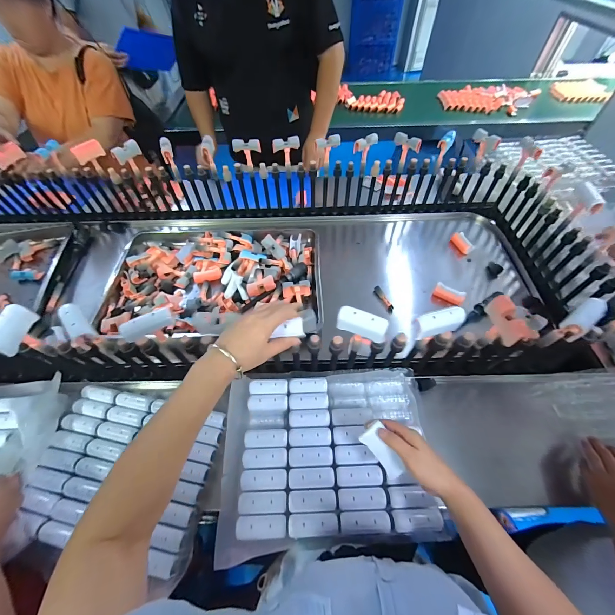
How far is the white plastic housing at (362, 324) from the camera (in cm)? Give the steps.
Opposite edges: (337, 315), (386, 333)
True size ~ 8.2 cm
Apparent size = sqrt((386 - 337)**2 + (333 - 315)**2) = 52 px
Focal length ~ 280 px
Depth = focal length * true size / apparent size = 280 * 8.2 / 52 = 44.2 cm
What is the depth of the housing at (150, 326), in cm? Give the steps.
Opposite edges: (120, 336), (172, 313)
True size ~ 9.0 cm
Apparent size = sqrt((172 - 120)**2 + (336 - 313)**2) = 57 px
Depth = focal length * true size / apparent size = 280 * 9.0 / 57 = 44.2 cm
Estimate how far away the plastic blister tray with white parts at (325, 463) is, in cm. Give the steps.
Opposite edges: (218, 518), (444, 518)
True size ~ 40.3 cm
Apparent size = 444 - 218 = 226 px
Depth = focal length * true size / apparent size = 280 * 40.3 / 226 = 49.9 cm
